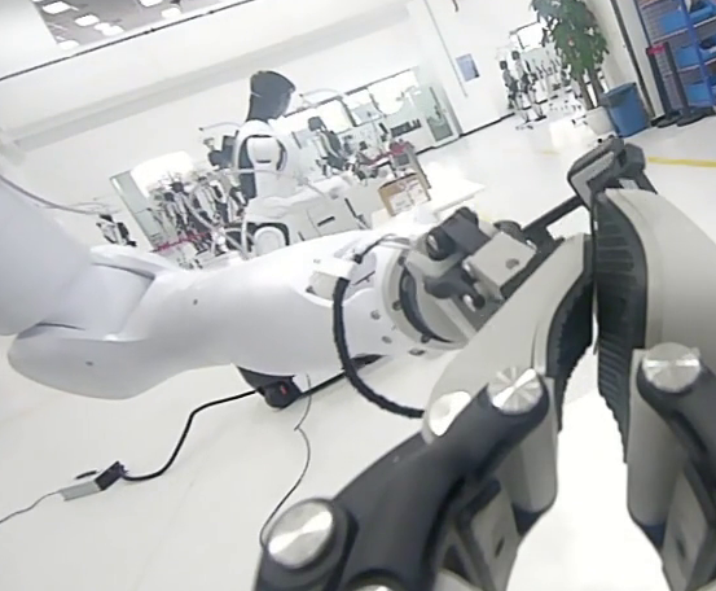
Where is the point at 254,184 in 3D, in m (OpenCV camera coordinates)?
(-0.425, -0.518, 2.973)

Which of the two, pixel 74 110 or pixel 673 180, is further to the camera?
pixel 74 110

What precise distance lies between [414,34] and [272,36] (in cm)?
154.2

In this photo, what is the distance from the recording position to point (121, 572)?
101.05 inches

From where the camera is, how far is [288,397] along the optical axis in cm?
311.8

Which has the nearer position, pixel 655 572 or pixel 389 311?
pixel 389 311

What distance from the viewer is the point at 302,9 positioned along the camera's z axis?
696.2cm

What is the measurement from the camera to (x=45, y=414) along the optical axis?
509.8cm

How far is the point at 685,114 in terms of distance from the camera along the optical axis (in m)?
4.292

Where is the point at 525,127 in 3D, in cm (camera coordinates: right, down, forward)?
(179.1, -187.2, 620.9)

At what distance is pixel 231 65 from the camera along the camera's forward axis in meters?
7.213

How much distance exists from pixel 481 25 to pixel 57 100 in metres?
4.497

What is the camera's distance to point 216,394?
3783mm

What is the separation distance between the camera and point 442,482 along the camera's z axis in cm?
7.8

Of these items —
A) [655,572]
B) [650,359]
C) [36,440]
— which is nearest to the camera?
[650,359]

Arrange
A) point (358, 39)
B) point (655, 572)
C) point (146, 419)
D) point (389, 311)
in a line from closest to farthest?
point (389, 311)
point (655, 572)
point (146, 419)
point (358, 39)

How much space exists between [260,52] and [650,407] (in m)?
7.645

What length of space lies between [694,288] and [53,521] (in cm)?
357.6

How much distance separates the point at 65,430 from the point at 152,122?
4044 mm

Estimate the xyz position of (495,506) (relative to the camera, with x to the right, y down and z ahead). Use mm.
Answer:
(19, 30, 84)

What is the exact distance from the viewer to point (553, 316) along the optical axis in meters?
0.096

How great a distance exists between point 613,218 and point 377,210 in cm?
319.9
